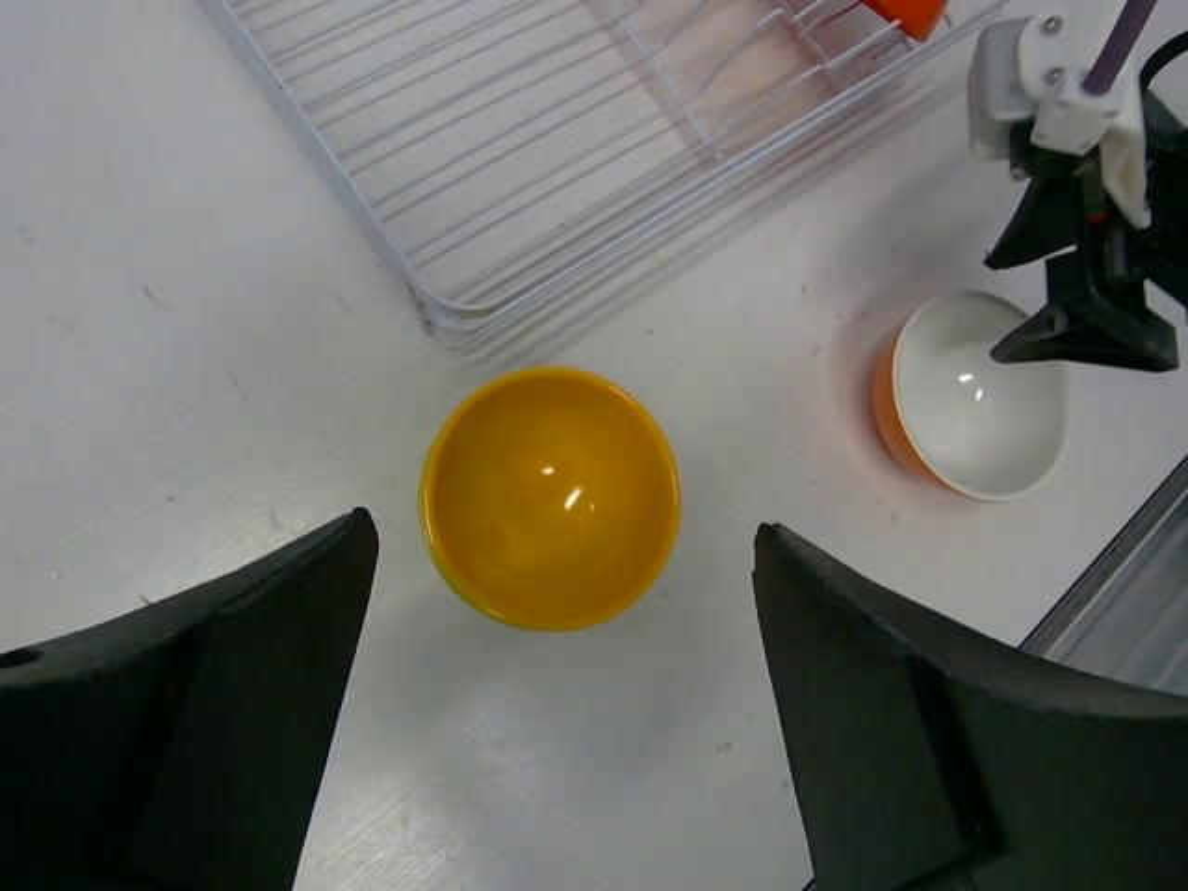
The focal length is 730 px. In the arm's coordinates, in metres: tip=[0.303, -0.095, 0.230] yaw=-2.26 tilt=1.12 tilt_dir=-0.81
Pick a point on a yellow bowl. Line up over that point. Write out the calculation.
Yellow bowl: at (550, 490)
Where the gripper would land: (484, 574)
Gap right in the image ≈ 0.032 m
Gap up in the image ≈ 0.040 m
Image right, in the arm's axes = (cos(yaw), sin(yaw)) = (cos(-2.26), sin(-2.26)) = (-0.636, -0.772)
Image up, in the arm's axes = (-sin(yaw), cos(yaw)) = (0.772, -0.636)
Move = gap right × image right + gap up × image up = 0.032 × (-0.636, -0.772) + 0.040 × (0.772, -0.636) = (0.011, -0.050) m
New position = tip + move = (0.303, -0.095) + (0.011, -0.050) = (0.314, -0.145) m
Length of the move = √(0.011² + (-0.050)²) = 0.051 m
Lined up before the move (within 0.02 m)? 0.051 ≥ 0.02, so no
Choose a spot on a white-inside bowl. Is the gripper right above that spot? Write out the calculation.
White-inside bowl: at (984, 422)
Where the gripper would land: (484, 574)
Gap right in the image ≈ 0.307 m
Gap up in the image ≈ 0.103 m
Image right, in the arm's axes = (cos(yaw), sin(yaw)) = (cos(-2.26), sin(-2.26)) = (-0.636, -0.772)
Image up, in the arm's axes = (-sin(yaw), cos(yaw)) = (0.772, -0.636)
Move = gap right × image right + gap up × image up = 0.307 × (-0.636, -0.772) + 0.103 × (0.772, -0.636) = (-0.116, -0.303) m
New position = tip + move = (0.303, -0.095) + (-0.116, -0.303) = (0.187, -0.398) m
Length of the move = √((-0.116)² + (-0.303)²) = 0.324 m
Lined up (within 0.02 m)? 0.324 ≥ 0.02, so no
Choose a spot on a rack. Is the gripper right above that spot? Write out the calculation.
Rack: at (509, 143)
Where the gripper would land: (484, 574)
Gap right in the image ≈ 0.007 m
Gap up in the image ≈ 0.237 m
Image right, in the arm's axes = (cos(yaw), sin(yaw)) = (cos(-2.26), sin(-2.26)) = (-0.636, -0.772)
Image up, in the arm's axes = (-sin(yaw), cos(yaw)) = (0.772, -0.636)
Move = gap right × image right + gap up × image up = 0.007 × (-0.636, -0.772) + 0.237 × (0.772, -0.636) = (0.179, -0.156) m
New position = tip + move = (0.303, -0.095) + (0.179, -0.156) = (0.482, -0.251) m
Length of the move = √(0.179² + (-0.156)²) = 0.237 m
Lined up (within 0.02 m)? 0.237 ≥ 0.02, so no
